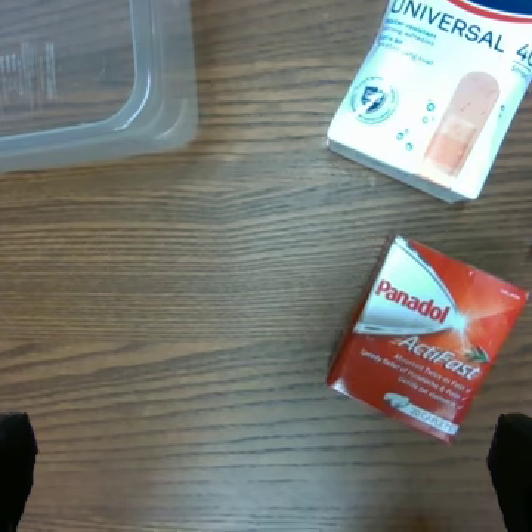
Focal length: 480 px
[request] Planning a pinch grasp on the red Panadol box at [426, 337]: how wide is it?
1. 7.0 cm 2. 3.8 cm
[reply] 1.
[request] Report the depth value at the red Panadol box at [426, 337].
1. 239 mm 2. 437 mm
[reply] 1.
